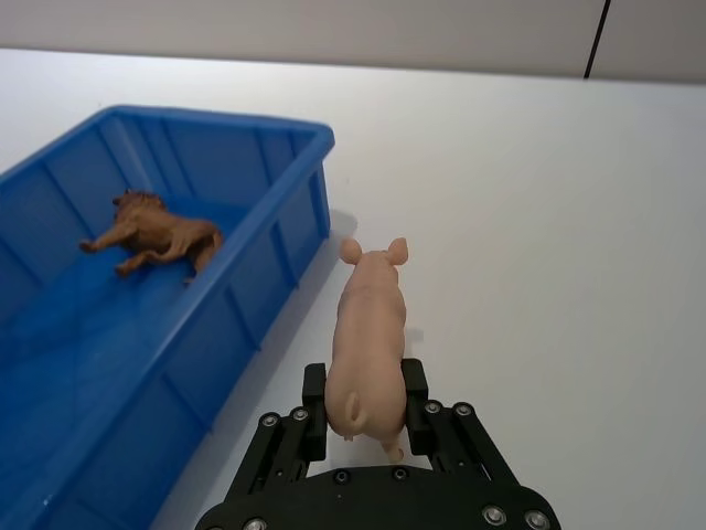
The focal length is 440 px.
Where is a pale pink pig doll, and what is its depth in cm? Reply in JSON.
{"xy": [368, 325], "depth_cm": 16.5}
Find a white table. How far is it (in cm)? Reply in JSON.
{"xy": [528, 200], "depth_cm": 30.6}
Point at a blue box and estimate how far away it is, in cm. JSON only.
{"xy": [257, 282], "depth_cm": 21.9}
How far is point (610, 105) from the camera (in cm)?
38.7
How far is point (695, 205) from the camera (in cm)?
28.6
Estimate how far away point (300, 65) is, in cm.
51.6
